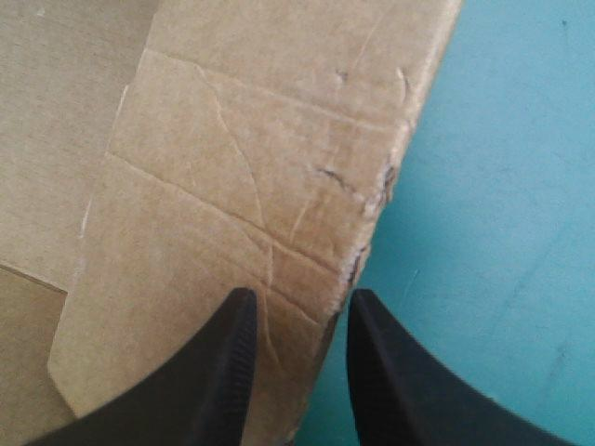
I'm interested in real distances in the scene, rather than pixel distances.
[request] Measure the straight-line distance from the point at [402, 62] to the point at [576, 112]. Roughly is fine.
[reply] 0.13 m.
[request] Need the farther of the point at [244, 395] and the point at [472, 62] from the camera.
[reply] The point at [472, 62].
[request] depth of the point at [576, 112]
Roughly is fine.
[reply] 0.20 m.
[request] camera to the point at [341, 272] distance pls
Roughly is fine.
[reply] 0.11 m.
